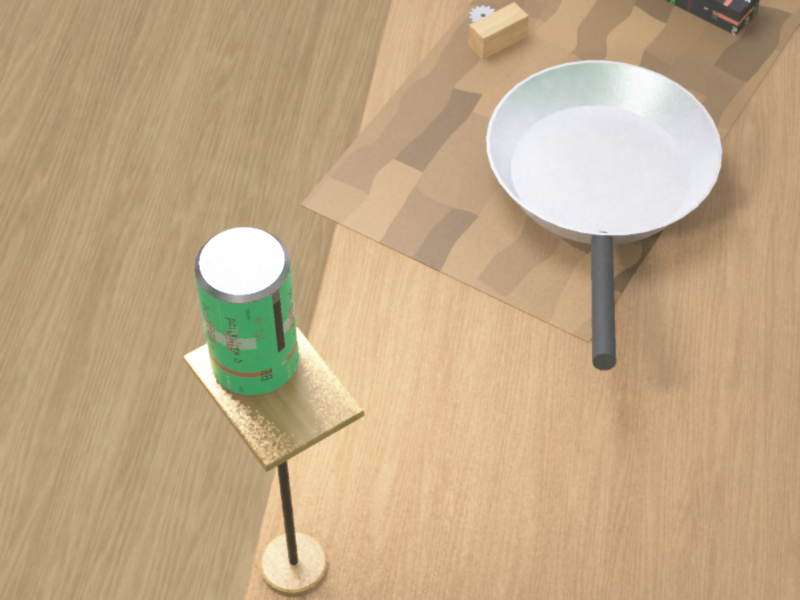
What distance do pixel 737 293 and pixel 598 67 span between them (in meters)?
0.299

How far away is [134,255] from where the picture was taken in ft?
9.226

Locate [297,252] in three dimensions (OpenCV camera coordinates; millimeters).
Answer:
(-177, -82, 2815)

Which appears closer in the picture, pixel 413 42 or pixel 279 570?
pixel 279 570

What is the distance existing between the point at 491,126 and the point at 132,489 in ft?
3.608

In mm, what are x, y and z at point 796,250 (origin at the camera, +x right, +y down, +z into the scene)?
(400, -50, 1645)

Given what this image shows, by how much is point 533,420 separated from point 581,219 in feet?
0.806

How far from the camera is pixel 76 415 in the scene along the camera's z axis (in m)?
2.617

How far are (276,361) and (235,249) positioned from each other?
94 mm

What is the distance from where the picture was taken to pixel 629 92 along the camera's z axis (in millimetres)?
1745

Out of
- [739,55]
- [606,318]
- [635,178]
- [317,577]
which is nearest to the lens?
[317,577]

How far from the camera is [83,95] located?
3.039 meters

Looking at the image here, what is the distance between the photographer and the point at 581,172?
170.0 centimetres

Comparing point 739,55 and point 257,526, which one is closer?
point 739,55

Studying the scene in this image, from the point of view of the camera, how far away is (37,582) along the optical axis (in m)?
2.440

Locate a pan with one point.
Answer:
(603, 163)

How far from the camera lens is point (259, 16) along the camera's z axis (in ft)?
10.382

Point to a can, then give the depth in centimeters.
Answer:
[248,310], 110.9 centimeters

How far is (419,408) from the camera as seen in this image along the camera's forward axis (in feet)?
5.029
